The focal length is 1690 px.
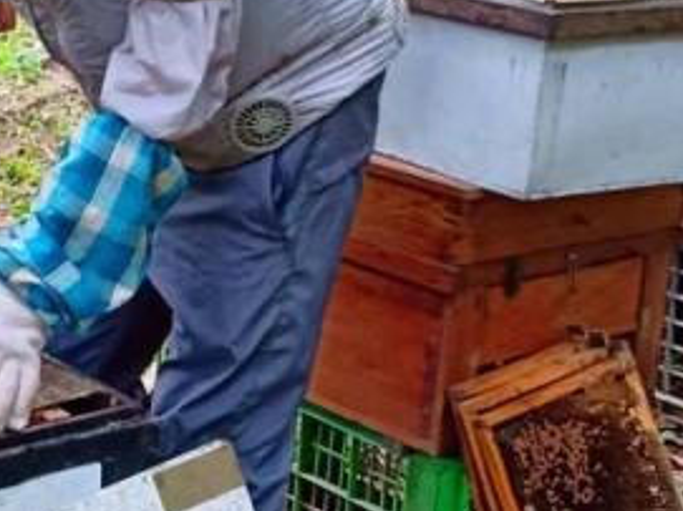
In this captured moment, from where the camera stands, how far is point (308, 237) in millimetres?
2540

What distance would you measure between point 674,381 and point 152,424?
8.72ft

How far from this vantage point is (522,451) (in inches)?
116

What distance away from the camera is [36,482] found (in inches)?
73.3

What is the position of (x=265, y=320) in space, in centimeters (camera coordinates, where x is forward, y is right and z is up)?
(251, -11, -10)

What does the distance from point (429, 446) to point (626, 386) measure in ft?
1.35

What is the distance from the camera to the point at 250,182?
8.09 ft

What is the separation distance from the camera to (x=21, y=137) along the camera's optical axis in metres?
6.48

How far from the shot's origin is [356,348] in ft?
9.99

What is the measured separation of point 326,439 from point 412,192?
1.90 feet

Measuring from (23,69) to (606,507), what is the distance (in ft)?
16.1

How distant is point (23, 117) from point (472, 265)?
420cm

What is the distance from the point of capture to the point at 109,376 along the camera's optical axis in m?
2.77

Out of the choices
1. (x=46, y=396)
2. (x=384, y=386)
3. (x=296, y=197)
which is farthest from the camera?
(x=384, y=386)

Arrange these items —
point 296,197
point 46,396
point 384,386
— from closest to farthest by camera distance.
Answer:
point 46,396 → point 296,197 → point 384,386

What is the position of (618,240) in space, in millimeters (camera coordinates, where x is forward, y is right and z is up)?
(3148, 483, 30)

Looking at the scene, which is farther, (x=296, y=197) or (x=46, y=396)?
(x=296, y=197)

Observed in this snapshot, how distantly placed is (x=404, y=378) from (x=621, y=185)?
49cm

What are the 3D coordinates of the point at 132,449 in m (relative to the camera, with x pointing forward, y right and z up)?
(1.96, -0.24, -0.22)

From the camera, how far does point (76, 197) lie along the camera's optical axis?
6.58 feet

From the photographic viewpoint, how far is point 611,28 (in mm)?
2827

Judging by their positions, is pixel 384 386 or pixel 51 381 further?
pixel 384 386

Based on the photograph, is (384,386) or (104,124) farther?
(384,386)
